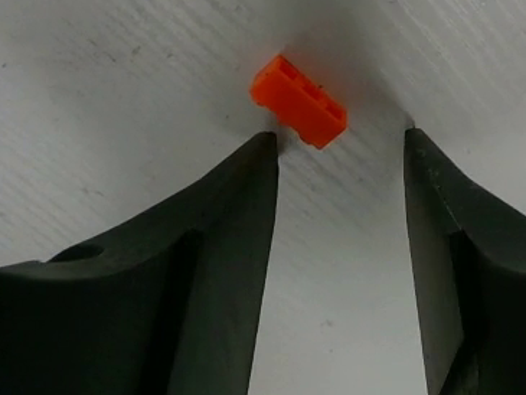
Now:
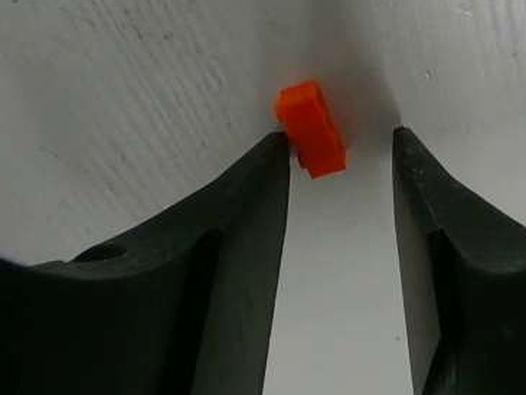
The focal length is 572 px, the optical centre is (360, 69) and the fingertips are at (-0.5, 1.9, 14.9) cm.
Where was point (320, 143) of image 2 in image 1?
[311, 115]
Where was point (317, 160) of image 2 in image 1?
[310, 130]
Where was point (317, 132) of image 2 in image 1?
[305, 106]
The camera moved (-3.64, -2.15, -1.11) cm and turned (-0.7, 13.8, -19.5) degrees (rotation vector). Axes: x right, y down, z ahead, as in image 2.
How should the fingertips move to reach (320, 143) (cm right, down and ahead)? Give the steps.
In image 1: (311, 115)
Lens distortion: small
Corrected for the turn = (311, 115) rotated by (0.7, -13.8, 19.5) degrees = (157, 66)
Parallax in x = 157 - 320 = -163 px
Pixels from centre = 157 - 360 = -203 px
Depth = (focal length * move right - pixels from centre * move ahead) / parallax = (572 * (-3.64) - (-203) * (-1.11)) / (-163) = (-2082.08 - 225.33) / (-163) = -2307.41 / (-163) = 14.2 cm
Right of the camera = (x - centre x) * depth / focal length = (320 - 360) * 14.2 / 572 = -1.0 cm
Down from the camera = (y - centre y) * depth / focal length = (143 - 69) * 14.2 / 572 = 1.8 cm
Offset = (right, down, depth) - fingertips = (-1.0, 1.8, 14.2) - (-0.5, 1.9, 14.9) = (-0.5, -0.1, -0.7) cm
Between the fingers? yes
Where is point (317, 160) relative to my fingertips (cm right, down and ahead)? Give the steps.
In image 1: (310, 130)
Lens distortion: small
Corrected for the turn = (310, 130) rotated by (0.7, -13.8, 19.5) degrees = (150, 81)
Parallax in x = 150 - 317 = -167 px
Pixels from centre = 150 - 360 = -210 px
Depth = (focal length * move right - pixels from centre * move ahead) / parallax = (572 * (-3.64) - (-210) * (-1.11)) / (-167) = (-2082.08 - 233.1) / (-167) = -2315.18 / (-167) = 13.9 cm
Right of the camera = (x - centre x) * depth / focal length = (317 - 360) * 13.9 / 572 = -1.0 cm
Down from the camera = (y - centre y) * depth / focal length = (160 - 69) * 13.9 / 572 = 2.2 cm
Offset = (right, down, depth) - fingertips = (-1.0, 2.2, 13.9) - (-0.5, 1.9, 14.9) = (-0.5, 0.3, -1.0) cm
Between the fingers? yes
